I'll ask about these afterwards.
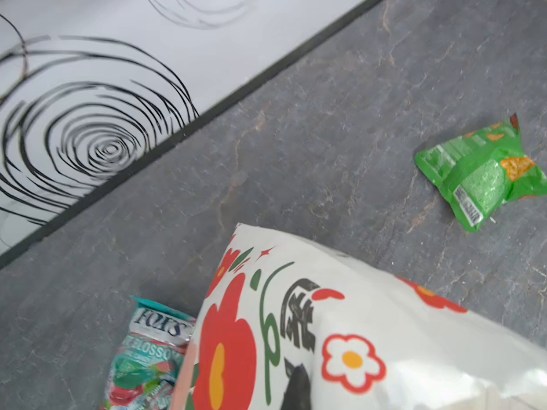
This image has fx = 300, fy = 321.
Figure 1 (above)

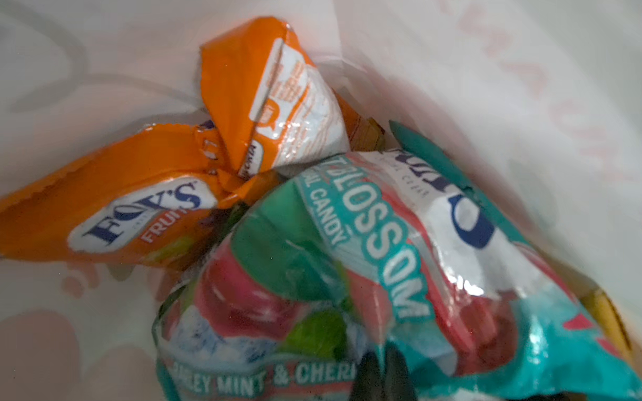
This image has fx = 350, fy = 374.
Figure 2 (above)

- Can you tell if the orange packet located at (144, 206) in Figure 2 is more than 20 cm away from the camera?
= No.
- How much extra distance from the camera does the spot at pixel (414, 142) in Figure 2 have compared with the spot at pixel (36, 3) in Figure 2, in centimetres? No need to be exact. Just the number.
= 5
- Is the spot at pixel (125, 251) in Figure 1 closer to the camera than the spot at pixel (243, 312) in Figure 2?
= No.
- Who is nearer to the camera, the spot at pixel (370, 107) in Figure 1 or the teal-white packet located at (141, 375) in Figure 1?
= teal-white packet located at (141, 375) in Figure 1
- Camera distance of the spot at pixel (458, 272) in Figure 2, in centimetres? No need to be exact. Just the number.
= 9
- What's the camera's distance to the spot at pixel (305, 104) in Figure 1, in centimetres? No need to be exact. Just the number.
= 48
